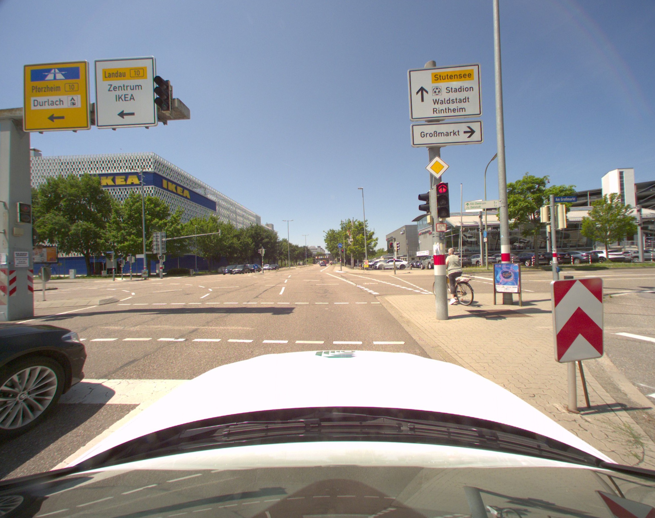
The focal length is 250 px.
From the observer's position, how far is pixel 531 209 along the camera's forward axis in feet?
61.9

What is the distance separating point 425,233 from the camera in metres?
58.6

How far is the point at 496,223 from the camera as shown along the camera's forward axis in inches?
1650

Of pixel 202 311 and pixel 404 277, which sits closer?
pixel 202 311

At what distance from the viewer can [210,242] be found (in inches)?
2088

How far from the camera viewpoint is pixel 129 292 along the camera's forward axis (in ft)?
48.4

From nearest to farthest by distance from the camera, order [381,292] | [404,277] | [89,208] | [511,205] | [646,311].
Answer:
[646,311] < [381,292] < [404,277] < [511,205] < [89,208]

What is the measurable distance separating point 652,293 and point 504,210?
44.3 ft

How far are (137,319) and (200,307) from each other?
1.69 metres

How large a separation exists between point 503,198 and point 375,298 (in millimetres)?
20663

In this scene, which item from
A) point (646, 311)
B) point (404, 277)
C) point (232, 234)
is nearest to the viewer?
point (646, 311)

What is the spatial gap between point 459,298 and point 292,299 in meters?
5.76

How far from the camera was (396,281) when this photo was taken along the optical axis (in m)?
15.7

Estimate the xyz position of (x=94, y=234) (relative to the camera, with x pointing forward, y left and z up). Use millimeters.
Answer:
(42764, 41439, 3986)

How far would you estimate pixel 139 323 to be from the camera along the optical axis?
599 centimetres

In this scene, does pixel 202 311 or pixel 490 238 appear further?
pixel 490 238

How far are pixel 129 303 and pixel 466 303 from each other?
11916mm

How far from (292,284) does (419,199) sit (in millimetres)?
10734

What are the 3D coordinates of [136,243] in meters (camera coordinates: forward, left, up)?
(41.23, 32.86, 2.24)

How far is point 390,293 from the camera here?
416 inches

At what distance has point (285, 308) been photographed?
7635 millimetres

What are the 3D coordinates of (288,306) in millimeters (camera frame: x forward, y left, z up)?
(8036, 1426, -1575)

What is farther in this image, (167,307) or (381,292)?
(381,292)
